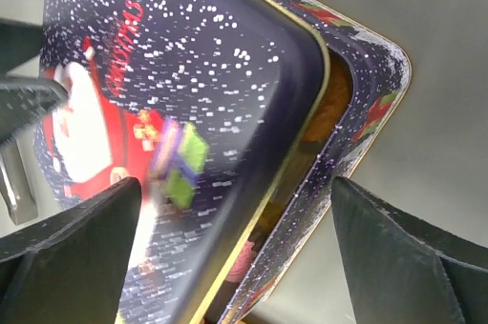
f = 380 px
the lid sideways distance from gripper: 1.3 cm left.
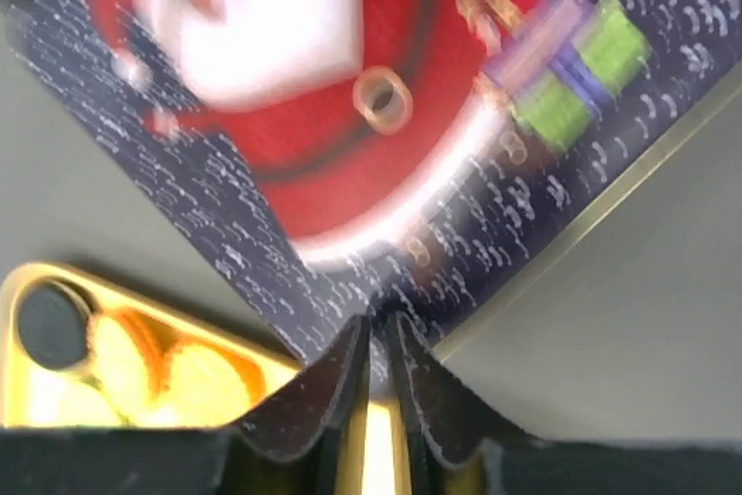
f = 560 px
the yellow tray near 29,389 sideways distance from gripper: 19.1 cm left.
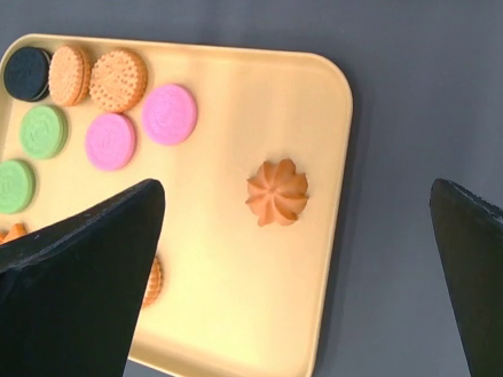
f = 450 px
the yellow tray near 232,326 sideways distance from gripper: 4.6 cm left.
